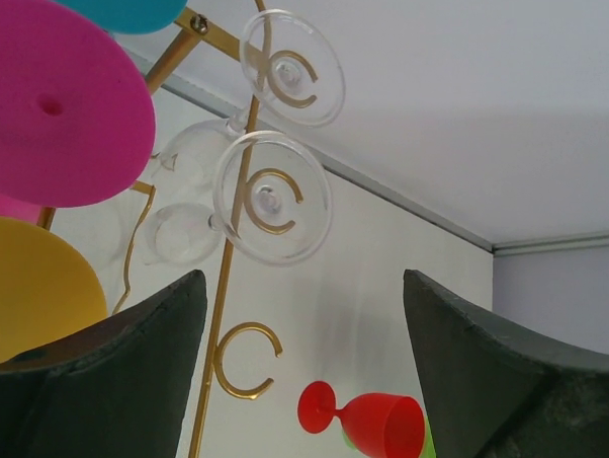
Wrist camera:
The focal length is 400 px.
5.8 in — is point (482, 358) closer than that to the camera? yes
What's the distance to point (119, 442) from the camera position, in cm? 8.1 cm
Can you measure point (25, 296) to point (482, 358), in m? 0.136 m
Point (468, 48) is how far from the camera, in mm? 425 mm
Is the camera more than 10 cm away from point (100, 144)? yes
